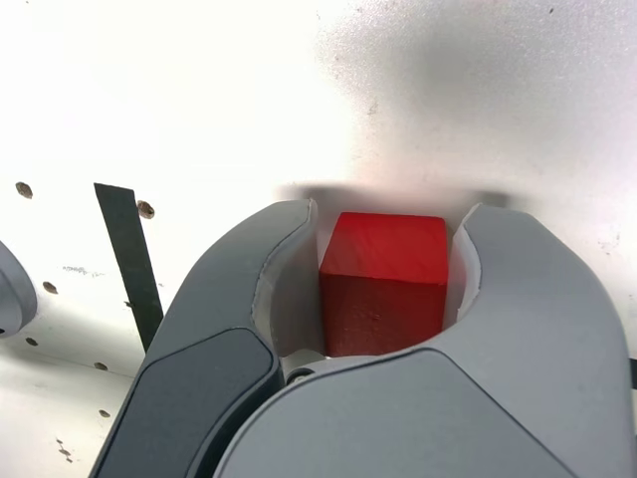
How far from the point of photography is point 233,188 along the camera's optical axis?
160mm

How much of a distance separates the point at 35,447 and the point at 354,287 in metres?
0.432

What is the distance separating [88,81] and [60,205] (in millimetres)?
70

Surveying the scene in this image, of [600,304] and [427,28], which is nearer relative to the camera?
[600,304]

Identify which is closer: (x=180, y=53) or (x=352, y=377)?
(x=352, y=377)

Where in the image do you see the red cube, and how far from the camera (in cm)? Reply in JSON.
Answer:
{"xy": [382, 279], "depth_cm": 11.7}

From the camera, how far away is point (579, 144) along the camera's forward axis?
0.122 metres

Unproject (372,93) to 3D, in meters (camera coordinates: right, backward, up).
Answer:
(0.019, -0.127, 0.048)

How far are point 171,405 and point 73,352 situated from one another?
247 mm

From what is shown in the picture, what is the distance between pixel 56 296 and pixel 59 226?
2.30 inches

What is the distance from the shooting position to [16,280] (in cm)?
21.8

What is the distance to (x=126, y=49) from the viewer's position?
0.136m

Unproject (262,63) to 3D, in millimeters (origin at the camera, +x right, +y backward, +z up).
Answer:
(-18, -129, 59)

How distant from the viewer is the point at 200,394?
0.212ft

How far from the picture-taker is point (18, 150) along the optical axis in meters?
0.173

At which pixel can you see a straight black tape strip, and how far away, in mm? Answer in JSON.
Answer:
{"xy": [125, 250], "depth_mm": 194}

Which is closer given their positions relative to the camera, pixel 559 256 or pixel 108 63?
pixel 559 256

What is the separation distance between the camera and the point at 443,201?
5.63 inches

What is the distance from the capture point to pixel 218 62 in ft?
0.434
